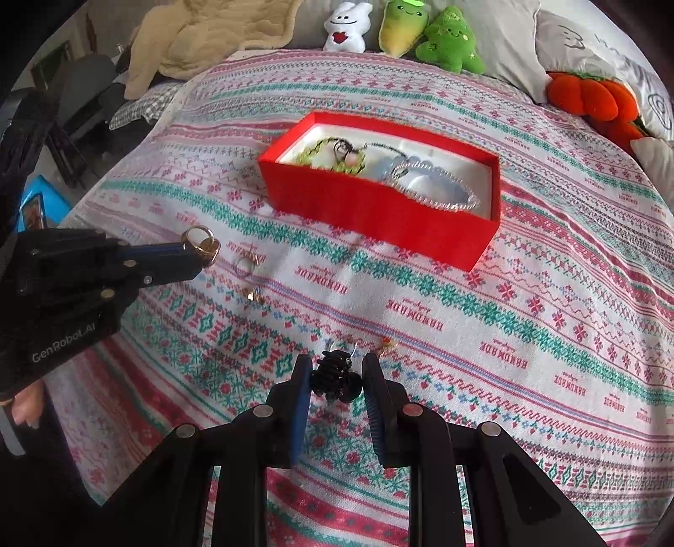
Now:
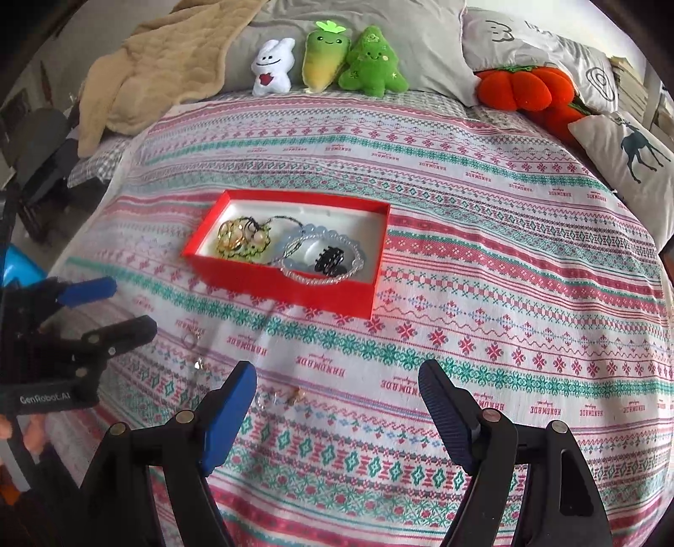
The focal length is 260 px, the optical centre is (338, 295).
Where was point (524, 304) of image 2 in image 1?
[602, 293]
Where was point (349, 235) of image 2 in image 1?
[458, 176]
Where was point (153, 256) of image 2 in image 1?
[208, 175]
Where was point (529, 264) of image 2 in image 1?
[604, 257]
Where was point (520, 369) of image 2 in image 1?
[599, 356]
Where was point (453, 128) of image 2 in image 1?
[534, 114]
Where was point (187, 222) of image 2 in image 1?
[254, 145]
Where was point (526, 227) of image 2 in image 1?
[600, 222]
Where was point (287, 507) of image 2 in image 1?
[354, 495]
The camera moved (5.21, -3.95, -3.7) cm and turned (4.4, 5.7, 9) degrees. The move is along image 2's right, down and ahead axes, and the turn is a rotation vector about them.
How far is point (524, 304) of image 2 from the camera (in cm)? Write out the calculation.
Match in image 1: (602, 293)
Lens distortion: too large to triangulate
Estimated depth ~ 22.1 cm
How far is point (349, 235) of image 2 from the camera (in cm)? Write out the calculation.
Match in image 1: (458, 176)
Lens distortion: too large to triangulate
Estimated depth ~ 23.4 cm
